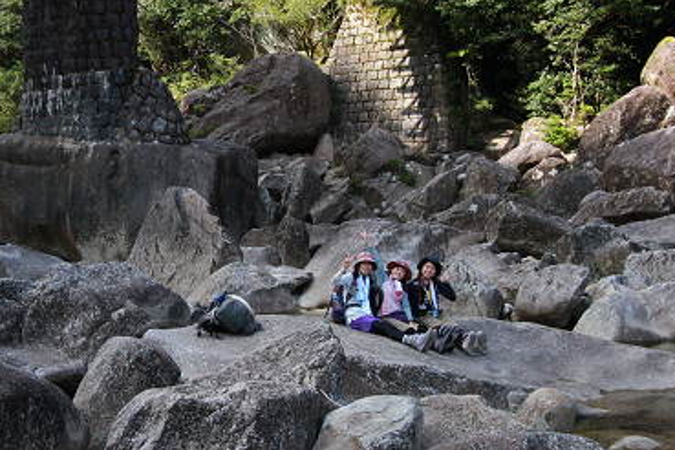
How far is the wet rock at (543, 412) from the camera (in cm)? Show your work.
Endpoints: (516, 411), (577, 410)
Physical size ≈ 37.6 cm
Apparent size = √((577 - 516)² + (411 - 410)²) = 61 px
Focal length ≈ 950 px
Depth = focal length · physical size / apparent size = 950 · 37.6 / 61 = 585.6 cm
